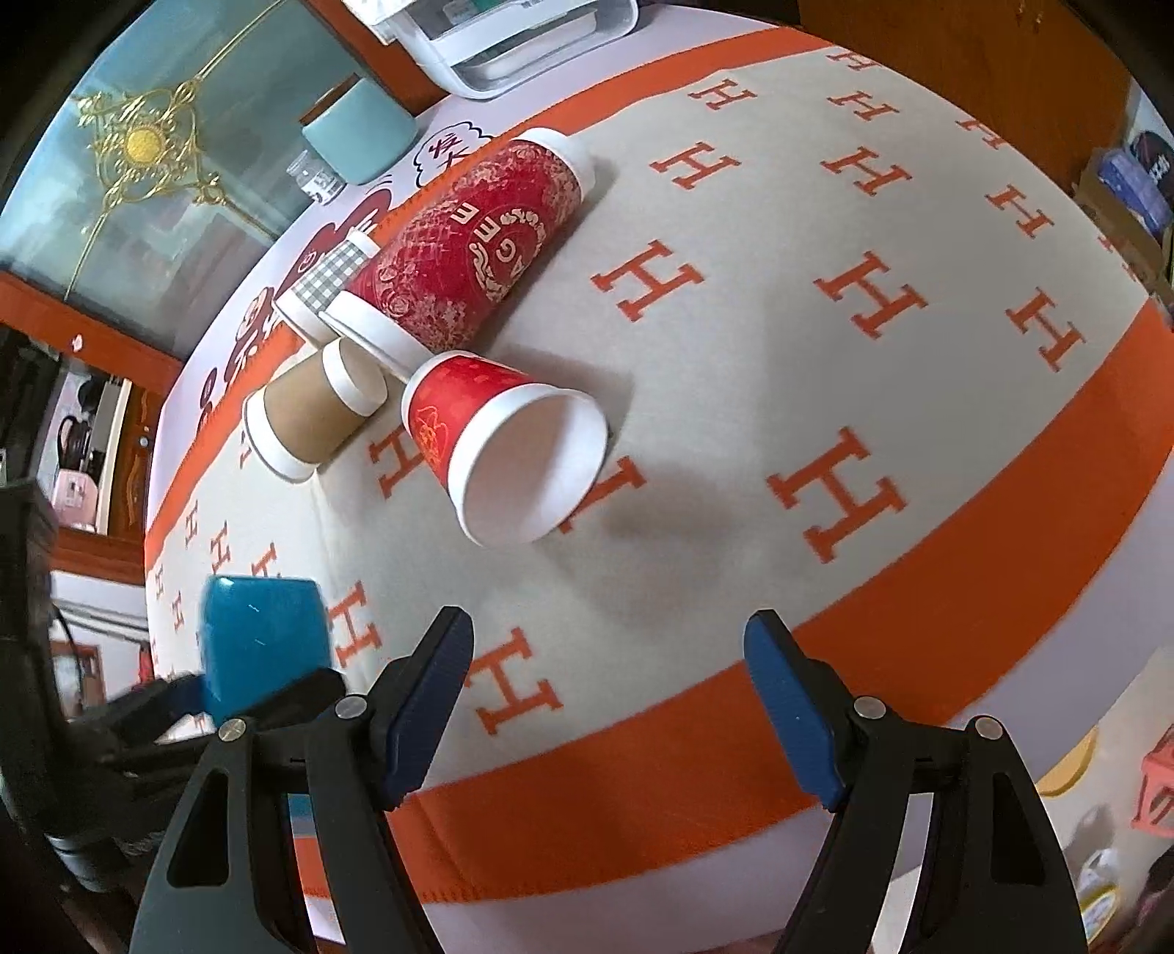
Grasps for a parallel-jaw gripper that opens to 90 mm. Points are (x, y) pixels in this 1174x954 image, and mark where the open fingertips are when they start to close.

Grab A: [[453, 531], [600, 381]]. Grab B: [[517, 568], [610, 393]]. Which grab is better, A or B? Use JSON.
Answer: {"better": "A", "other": "slips"}

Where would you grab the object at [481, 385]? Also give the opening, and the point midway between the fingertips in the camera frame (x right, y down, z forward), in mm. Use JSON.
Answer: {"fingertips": [[436, 501], [527, 356]], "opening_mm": 78, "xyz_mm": [-57, -34, 197]}

